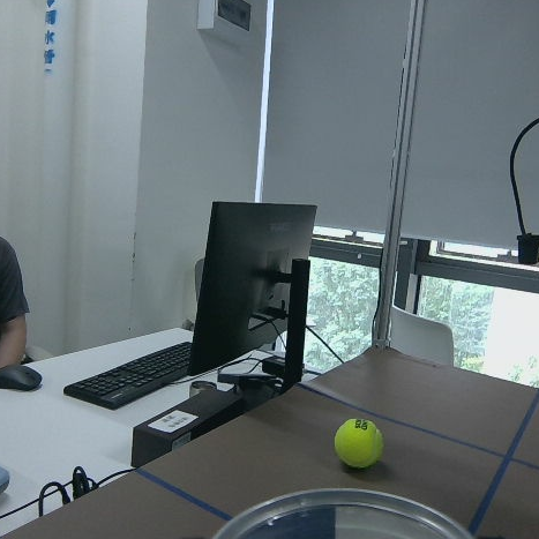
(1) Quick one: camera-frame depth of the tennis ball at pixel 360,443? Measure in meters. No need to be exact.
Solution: Approx. 0.74 m
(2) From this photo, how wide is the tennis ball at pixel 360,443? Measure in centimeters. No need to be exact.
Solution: Approx. 7 cm
